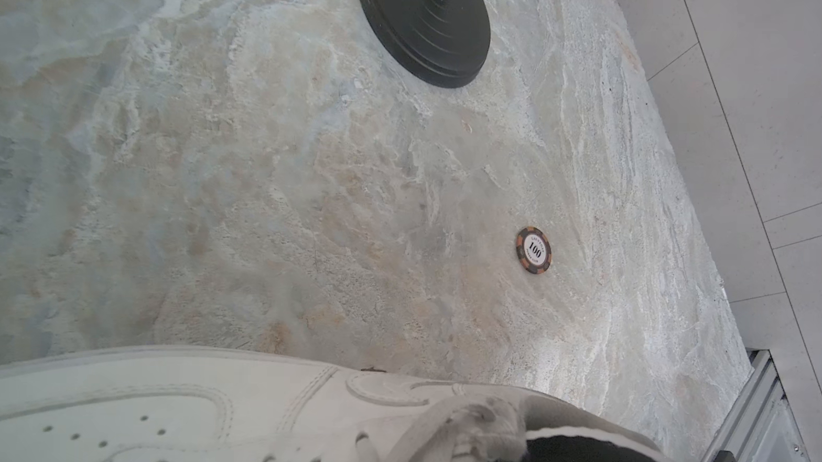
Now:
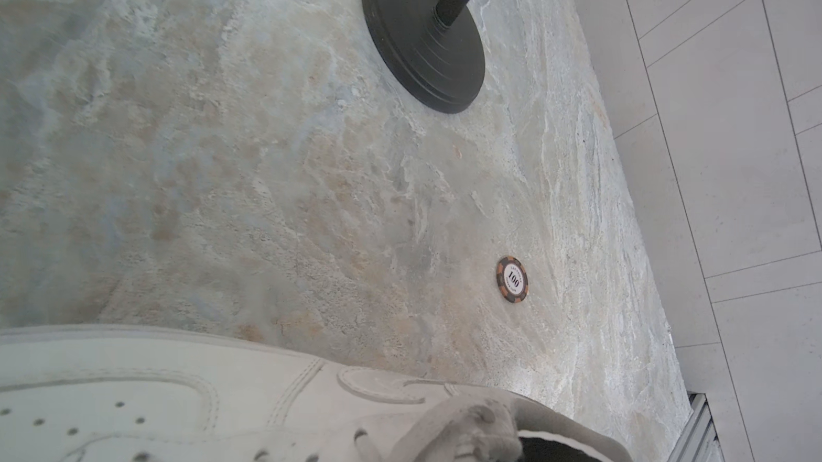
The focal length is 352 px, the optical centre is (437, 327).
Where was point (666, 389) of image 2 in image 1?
[719, 348]
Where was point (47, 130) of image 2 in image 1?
[95, 172]
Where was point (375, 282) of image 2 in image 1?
[391, 269]
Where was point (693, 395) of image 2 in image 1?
[754, 352]
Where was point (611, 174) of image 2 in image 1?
[645, 121]
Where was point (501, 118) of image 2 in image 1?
[513, 82]
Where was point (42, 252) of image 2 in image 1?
[104, 277]
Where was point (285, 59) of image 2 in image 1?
[288, 66]
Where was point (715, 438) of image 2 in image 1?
[782, 397]
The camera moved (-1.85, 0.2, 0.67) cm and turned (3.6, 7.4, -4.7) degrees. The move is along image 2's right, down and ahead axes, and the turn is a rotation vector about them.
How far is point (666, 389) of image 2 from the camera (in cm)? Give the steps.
Match in image 1: (719, 348)
Lens distortion: small
Corrected for the turn = (719, 348) rotated by (-3.6, -7.4, 4.7) degrees = (650, 387)
Parallax in x = 650 - 666 = -16 px
Pixels from centre = 650 - 437 = 213 px
Depth = (focal length * move right - pixels from centre * move ahead) / parallax = (352 * (-1.85) - 213 * 0.67) / (-16) = (-651.2 - 142.71) / (-16) = -793.91 / (-16) = 49.6 cm
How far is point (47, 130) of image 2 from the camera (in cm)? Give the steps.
Match in image 1: (95, 172)
Lens distortion: small, but non-square pixels can throw off triangulation
Depth ≈ 14.0 cm
